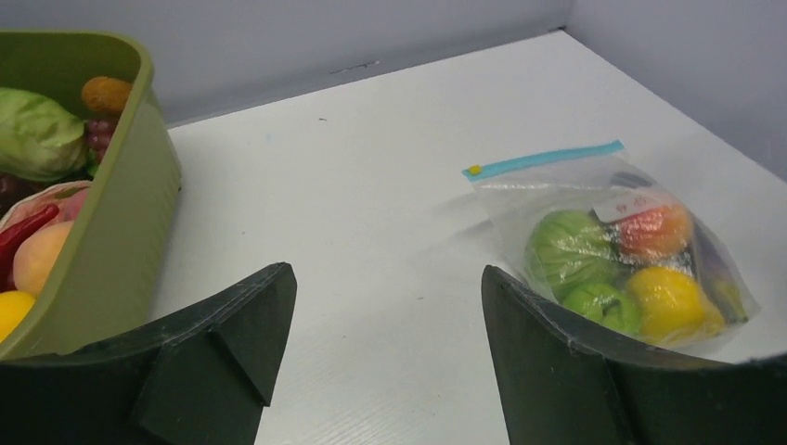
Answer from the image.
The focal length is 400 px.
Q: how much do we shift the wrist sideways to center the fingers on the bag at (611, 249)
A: right 207 mm
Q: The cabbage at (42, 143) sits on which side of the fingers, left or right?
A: left
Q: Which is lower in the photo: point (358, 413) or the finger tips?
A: point (358, 413)
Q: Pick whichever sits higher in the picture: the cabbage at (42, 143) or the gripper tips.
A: the cabbage at (42, 143)
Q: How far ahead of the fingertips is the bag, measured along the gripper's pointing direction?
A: 147 mm
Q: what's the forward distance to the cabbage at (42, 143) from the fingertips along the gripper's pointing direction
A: 223 mm
